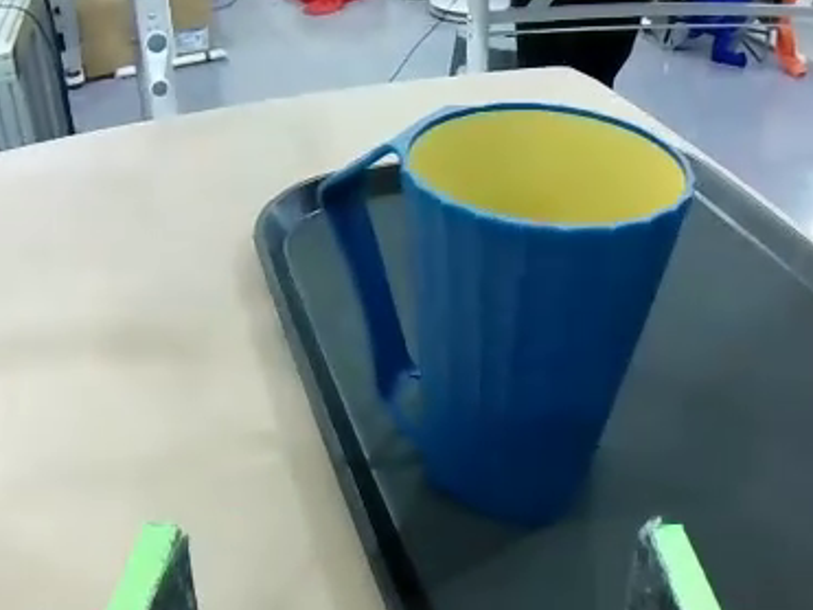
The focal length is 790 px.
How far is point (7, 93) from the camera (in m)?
1.243
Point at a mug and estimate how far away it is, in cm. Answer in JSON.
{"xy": [559, 281], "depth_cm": 19.1}
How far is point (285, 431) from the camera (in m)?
0.298
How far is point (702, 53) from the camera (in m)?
3.339
